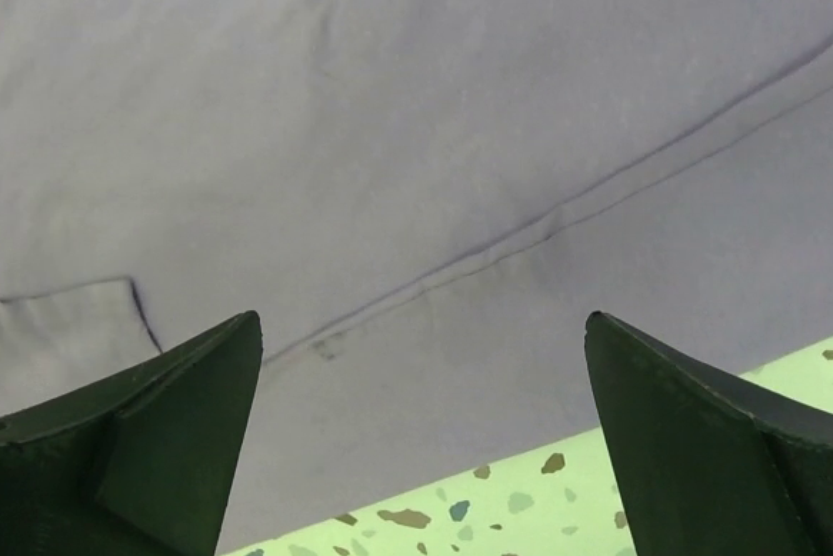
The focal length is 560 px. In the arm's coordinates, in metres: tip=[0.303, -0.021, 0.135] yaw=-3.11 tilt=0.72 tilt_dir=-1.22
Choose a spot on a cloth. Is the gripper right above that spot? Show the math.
Cloth: at (306, 116)
Going straight down, the gripper lands at: (495, 244)
Error right in the picture ~ -0.094 m
Error up in the picture ~ 0.060 m
Picture right, in the arm's axes = (cos(yaw), sin(yaw)) = (cos(-3.11), sin(-3.11)) = (-1.000, -0.032)
Picture up, in the arm's axes = (-sin(yaw), cos(yaw)) = (0.032, -1.000)
Move = error right * picture right + error up * picture up = -0.094 * (-1.000, -0.032) + 0.060 * (0.032, -1.000) = (0.096, -0.057) m
Target = tip + move = (0.303, -0.021) + (0.096, -0.057) = (0.399, -0.078) m
Distance to move = sqrt(0.096**2 + (-0.057)**2) = 0.112 m
Lined up (within 0.02 m)? 0.112 >= 0.02, so no
